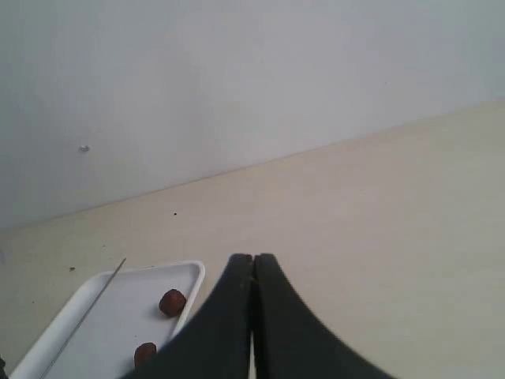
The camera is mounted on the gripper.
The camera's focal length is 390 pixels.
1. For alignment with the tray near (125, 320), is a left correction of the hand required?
yes
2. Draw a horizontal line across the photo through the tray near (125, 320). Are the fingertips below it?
no
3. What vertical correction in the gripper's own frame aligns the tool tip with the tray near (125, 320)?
0.239m down
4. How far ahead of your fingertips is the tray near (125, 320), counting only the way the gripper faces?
0.261m
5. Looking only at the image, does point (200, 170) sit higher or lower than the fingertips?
higher
